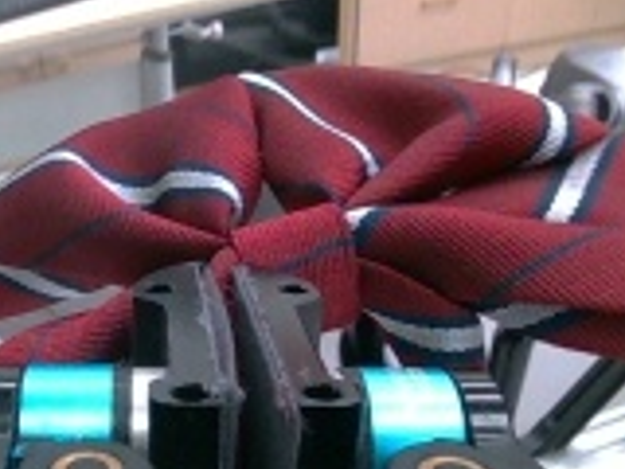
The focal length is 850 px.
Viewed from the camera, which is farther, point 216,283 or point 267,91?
point 267,91

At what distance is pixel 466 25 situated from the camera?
10.188 ft

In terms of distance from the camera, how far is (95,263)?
0.504 ft

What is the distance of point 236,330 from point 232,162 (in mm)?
69

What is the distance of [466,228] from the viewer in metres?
0.14

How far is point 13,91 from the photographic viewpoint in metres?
1.64

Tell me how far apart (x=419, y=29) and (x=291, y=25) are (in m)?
0.53

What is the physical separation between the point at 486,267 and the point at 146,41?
1.73 meters

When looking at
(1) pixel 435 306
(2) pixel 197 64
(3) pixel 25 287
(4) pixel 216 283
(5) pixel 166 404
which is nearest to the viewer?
(5) pixel 166 404

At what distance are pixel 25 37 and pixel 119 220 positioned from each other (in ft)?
3.63

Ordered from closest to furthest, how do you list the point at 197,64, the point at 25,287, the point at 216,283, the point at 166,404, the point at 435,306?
the point at 166,404
the point at 216,283
the point at 435,306
the point at 25,287
the point at 197,64

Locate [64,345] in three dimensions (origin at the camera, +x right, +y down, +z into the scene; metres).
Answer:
(-0.036, 0.016, 0.119)

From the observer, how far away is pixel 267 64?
2.69 metres

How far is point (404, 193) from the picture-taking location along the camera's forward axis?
0.503ft

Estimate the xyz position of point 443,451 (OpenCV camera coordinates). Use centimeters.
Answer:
(1.1, 1.9, 7.6)

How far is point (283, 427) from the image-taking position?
7.9cm

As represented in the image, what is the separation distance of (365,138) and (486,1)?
308.2cm

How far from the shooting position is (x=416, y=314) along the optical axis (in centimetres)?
14.3

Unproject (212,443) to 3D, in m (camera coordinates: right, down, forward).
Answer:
(-0.009, 0.020, 0.079)

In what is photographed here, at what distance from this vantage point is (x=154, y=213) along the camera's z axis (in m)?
0.15

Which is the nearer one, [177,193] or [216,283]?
[216,283]
